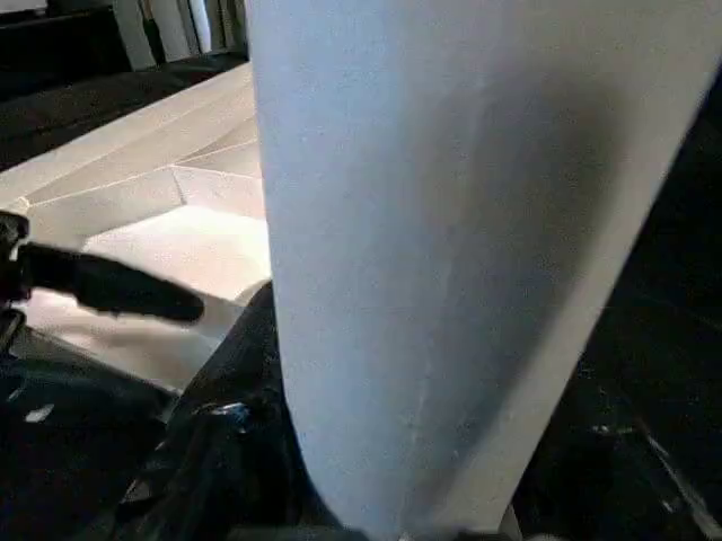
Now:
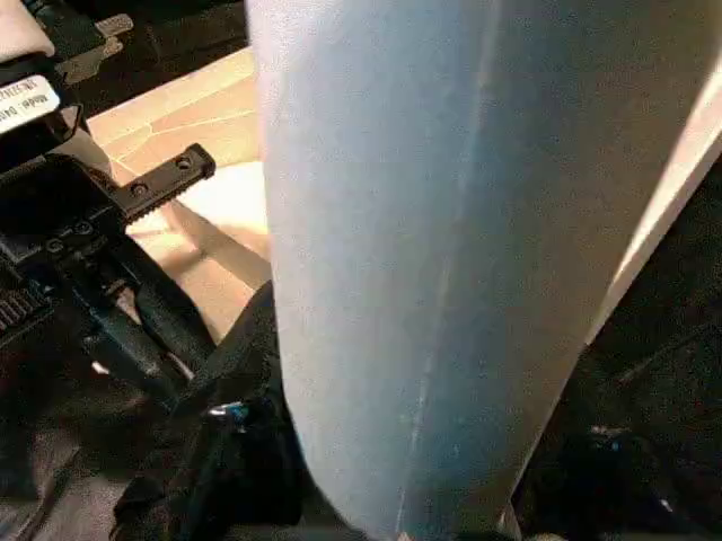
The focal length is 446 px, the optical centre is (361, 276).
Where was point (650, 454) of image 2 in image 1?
on the gripper
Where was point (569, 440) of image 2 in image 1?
on the gripper
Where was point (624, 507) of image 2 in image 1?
on the gripper
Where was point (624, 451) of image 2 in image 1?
on the gripper
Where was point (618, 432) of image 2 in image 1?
on the gripper
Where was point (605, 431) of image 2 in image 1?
on the gripper
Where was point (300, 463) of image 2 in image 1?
on the gripper
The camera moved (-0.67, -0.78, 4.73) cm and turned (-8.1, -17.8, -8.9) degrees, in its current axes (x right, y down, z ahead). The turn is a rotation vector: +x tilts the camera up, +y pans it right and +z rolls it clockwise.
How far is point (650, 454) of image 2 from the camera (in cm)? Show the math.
In image 1: it moves with the camera, so can't triangulate
Depth by eye ≈ 6.4 cm
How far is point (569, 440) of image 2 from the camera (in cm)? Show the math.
In image 1: it moves with the camera, so can't triangulate
Depth by eye ≈ 6.8 cm
